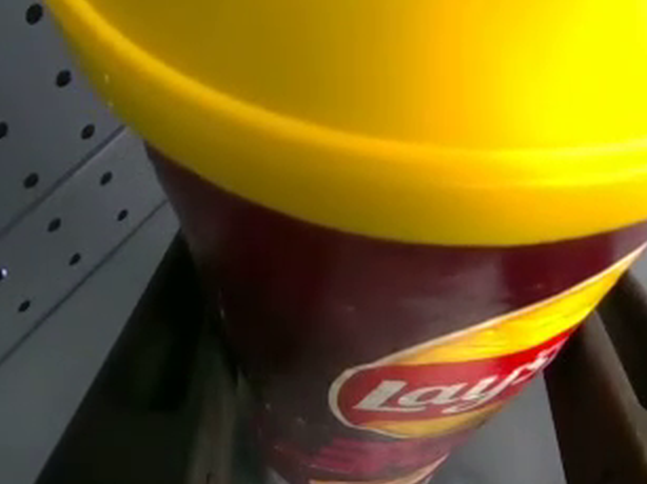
Distance between the point at (53,97) and the point at (3,97) please
Measure in mm. Answer: 18
Depth estimate for the point at (51,234), please. Measure in mm. Answer: 254
How far from the camera would you say the point at (1,203) is in mm? Answer: 231
Determine the distance from the point at (47,257) to the point at (51,234). Measure in mm. Answer: 9
The point at (1,442) to the point at (1,203), how far in mm? Answer: 83
quick check: the point at (3,97) or the point at (47,257) closer to cam? Answer: point at (3,97)
Estimate depth: the point at (53,97). Measure in mm. Answer: 226
Tell me the distance between the camera and the point at (1,442). Measure in mm. Answer: 239
